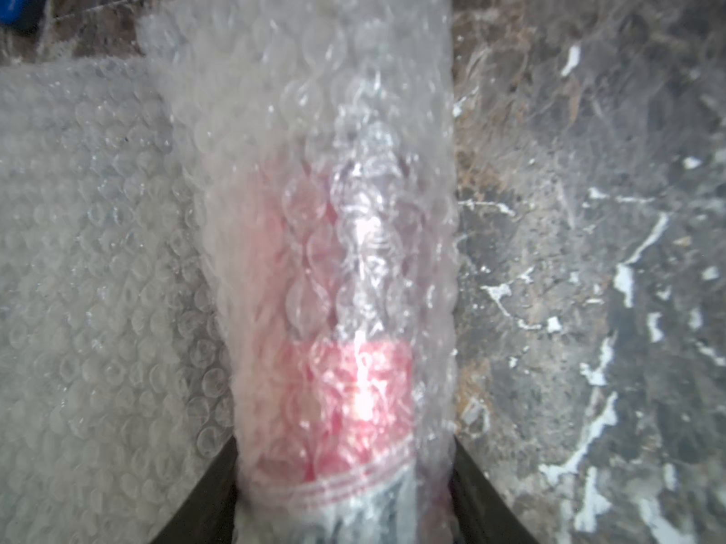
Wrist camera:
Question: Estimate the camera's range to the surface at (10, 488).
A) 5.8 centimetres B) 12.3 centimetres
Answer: B

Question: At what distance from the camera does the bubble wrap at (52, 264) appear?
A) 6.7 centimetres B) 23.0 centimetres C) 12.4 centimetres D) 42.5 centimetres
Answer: C

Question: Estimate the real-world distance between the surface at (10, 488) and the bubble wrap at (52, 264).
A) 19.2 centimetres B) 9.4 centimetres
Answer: B

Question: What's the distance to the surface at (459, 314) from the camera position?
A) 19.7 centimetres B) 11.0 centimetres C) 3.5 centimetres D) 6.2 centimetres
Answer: B

